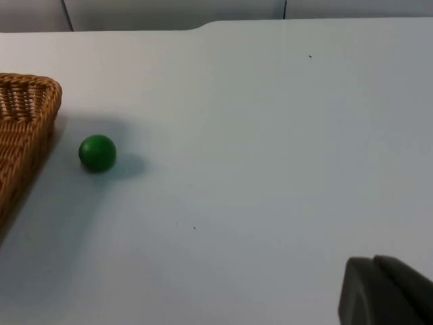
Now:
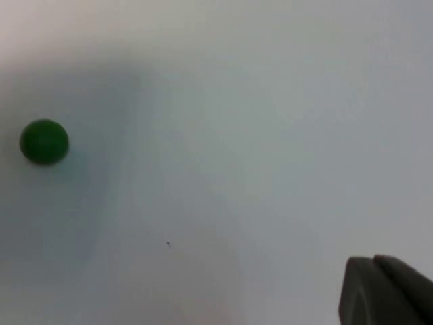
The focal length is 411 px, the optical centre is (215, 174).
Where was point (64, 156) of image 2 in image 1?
[113, 165]
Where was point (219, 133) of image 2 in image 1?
[234, 153]
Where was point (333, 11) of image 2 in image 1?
[320, 77]
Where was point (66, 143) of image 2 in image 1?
[114, 153]
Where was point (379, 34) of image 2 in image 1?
[357, 90]
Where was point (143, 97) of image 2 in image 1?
[174, 131]
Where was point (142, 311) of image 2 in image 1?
[170, 276]
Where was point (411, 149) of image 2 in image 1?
[389, 163]
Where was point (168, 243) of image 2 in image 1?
[192, 228]
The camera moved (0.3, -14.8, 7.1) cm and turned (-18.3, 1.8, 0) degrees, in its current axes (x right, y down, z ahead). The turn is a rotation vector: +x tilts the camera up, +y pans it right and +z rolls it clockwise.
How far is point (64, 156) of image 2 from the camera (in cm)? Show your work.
In image 1: (113, 165)
Lens distortion: small
With the camera's turn undone = (113, 165) rotated by (18.3, -1.8, 0) degrees = (92, 27)
Parallax in y = 27 - 156 = -129 px
Pixels from centre = 27 - 174 = -147 px
Depth = (focal length · move down - pixels from centre · move ahead) / parallax = (411 · (-14.8) - (-147) · 7.1) / (-129) = (-6082.8 - (-1043.7)) / (-129) = -5039.1 / (-129) = 39.1 cm
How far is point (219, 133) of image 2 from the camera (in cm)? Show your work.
In image 1: (234, 153)
Lens distortion: small
With the camera's turn undone = (234, 153) rotated by (18.3, -1.8, 0) degrees = (222, 14)
Parallax in y = 14 - 133 = -119 px
Pixels from centre = 14 - 174 = -160 px
Depth = (focal length · move down - pixels from centre · move ahead) / parallax = (411 · (-14.8) - (-160) · 7.1) / (-119) = (-6082.8 - (-1136)) / (-119) = -4946.8 / (-119) = 41.6 cm
